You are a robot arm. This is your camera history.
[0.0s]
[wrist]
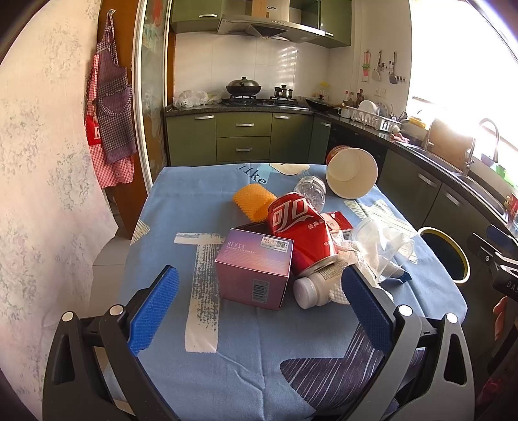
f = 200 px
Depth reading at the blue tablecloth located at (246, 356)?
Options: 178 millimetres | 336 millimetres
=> 178 millimetres
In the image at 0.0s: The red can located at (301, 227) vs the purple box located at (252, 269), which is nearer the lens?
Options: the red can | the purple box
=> the purple box
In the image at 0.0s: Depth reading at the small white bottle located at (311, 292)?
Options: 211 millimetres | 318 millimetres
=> 211 millimetres
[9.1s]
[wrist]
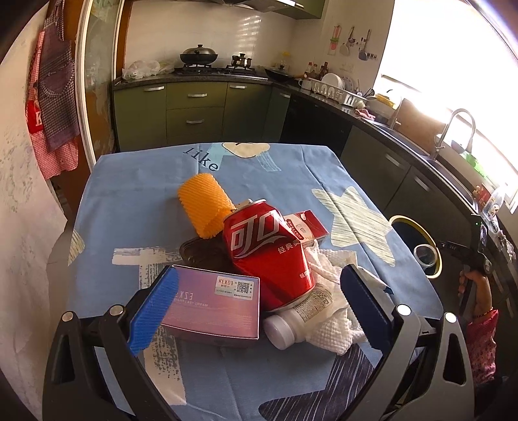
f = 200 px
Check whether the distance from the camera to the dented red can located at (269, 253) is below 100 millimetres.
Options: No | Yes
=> No
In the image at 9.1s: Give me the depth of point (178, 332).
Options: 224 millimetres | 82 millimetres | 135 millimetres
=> 135 millimetres
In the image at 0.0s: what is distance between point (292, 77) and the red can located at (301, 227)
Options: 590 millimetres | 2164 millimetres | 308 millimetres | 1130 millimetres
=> 2164 millimetres
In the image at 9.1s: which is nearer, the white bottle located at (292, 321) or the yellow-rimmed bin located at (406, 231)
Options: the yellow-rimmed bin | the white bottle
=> the white bottle
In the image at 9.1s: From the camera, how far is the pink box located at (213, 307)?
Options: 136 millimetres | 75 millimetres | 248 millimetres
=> 136 millimetres
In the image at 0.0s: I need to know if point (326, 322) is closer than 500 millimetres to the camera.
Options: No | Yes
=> Yes
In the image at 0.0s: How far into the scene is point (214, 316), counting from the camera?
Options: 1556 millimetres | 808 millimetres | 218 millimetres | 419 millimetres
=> 218 millimetres
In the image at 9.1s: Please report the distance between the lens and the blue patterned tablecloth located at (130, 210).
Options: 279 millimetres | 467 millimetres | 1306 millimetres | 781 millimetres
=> 279 millimetres
